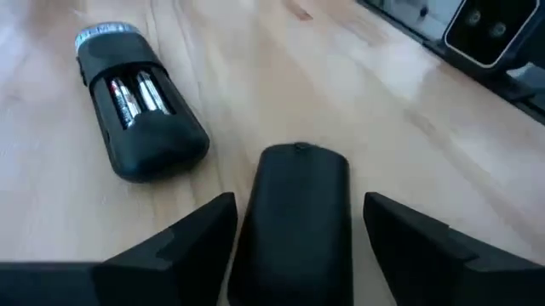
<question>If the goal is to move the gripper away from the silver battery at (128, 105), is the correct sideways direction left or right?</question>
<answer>right</answer>
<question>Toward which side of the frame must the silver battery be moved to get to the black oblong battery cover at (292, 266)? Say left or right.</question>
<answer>right</answer>
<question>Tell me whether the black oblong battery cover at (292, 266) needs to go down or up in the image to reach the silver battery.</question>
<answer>up</answer>
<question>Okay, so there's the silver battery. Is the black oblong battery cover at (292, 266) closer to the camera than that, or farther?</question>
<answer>closer</answer>
